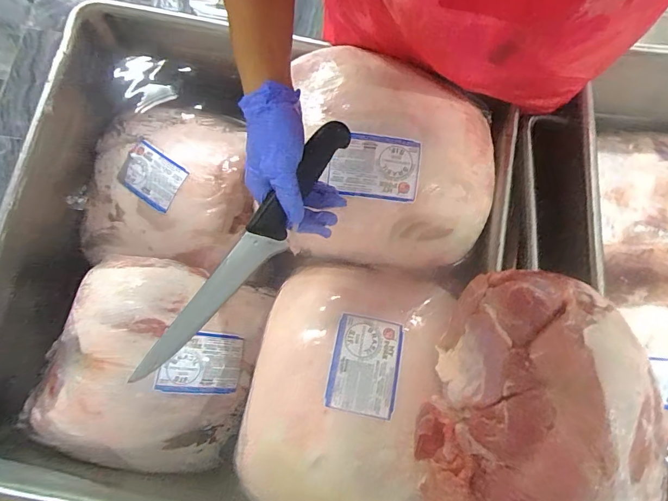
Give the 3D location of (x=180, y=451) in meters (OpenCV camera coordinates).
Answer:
(-0.196, 0.256, 0.516)

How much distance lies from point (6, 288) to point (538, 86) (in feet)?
2.32

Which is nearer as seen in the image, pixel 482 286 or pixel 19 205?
pixel 482 286

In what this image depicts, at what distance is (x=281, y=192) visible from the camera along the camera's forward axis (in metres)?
0.37

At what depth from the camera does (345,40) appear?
55.6cm

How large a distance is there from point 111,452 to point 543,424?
487 mm

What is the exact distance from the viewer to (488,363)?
0.35 meters

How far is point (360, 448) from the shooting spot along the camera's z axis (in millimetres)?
426

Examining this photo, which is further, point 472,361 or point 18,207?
point 18,207

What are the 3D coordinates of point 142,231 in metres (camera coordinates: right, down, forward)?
(-0.283, -0.029, 0.597)

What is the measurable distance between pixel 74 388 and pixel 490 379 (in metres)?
0.46

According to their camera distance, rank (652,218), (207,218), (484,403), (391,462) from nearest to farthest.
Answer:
1. (484,403)
2. (391,462)
3. (207,218)
4. (652,218)

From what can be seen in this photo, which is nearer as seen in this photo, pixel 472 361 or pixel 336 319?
pixel 472 361

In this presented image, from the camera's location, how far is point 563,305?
13.75 inches

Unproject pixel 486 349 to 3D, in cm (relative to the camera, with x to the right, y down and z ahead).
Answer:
(13.4, 8.7, 35.5)

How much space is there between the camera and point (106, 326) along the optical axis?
46.7 centimetres

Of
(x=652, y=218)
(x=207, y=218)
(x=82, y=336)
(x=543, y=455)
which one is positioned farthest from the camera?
(x=652, y=218)

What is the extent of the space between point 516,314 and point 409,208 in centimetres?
19.1

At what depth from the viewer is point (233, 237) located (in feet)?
1.98

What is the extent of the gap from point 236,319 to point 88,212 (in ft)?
0.97

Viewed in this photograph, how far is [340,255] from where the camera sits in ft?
1.76

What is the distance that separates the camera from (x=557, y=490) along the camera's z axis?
11.66 inches

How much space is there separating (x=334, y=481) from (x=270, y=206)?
301mm
